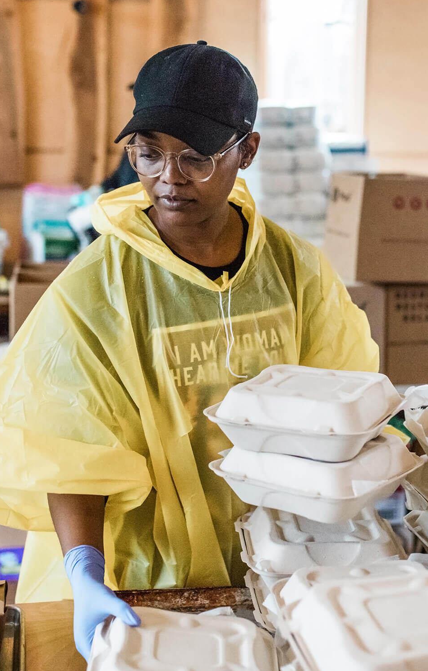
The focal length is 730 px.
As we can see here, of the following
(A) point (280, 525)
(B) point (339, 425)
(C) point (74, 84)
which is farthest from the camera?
(C) point (74, 84)

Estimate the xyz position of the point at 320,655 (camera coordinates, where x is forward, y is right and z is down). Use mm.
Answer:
(801, 117, 350)

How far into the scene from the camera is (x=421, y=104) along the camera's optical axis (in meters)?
3.99

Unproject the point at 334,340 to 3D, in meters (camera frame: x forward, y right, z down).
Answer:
(1.51, 0.25, 0.01)

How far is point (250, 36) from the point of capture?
3.82 m

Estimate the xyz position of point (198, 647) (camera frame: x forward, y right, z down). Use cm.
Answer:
(88, -2, 38)

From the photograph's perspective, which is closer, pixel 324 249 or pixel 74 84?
pixel 324 249

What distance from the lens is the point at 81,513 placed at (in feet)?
3.88

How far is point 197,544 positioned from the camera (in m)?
1.31

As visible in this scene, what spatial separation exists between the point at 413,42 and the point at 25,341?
3410 mm

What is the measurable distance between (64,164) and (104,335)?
2.78m

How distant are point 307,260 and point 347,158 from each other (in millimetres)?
2260

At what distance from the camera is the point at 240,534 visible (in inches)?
46.9

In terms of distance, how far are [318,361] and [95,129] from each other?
264 cm

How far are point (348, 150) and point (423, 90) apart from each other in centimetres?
71

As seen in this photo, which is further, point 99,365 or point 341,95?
point 341,95

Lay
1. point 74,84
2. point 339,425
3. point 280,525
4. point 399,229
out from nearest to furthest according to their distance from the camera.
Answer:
point 339,425 → point 280,525 → point 399,229 → point 74,84

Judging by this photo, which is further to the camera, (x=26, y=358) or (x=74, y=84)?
(x=74, y=84)

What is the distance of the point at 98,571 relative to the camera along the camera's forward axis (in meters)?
1.10

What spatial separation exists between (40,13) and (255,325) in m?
2.96

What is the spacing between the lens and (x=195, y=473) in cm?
129

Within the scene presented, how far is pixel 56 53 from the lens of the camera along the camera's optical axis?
3.71 meters

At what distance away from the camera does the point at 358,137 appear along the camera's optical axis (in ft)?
12.6
